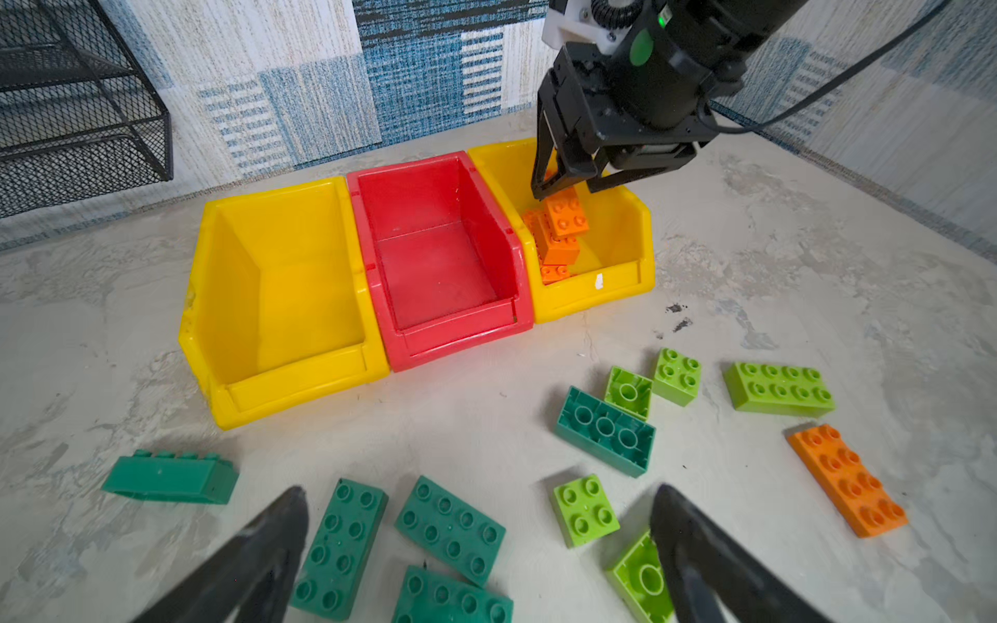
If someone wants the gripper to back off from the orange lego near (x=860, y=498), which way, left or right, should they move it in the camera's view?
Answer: left
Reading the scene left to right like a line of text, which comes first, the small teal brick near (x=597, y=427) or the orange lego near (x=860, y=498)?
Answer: the small teal brick
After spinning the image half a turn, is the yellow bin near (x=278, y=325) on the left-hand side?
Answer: no
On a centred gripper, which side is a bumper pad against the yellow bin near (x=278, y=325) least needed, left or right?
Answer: right
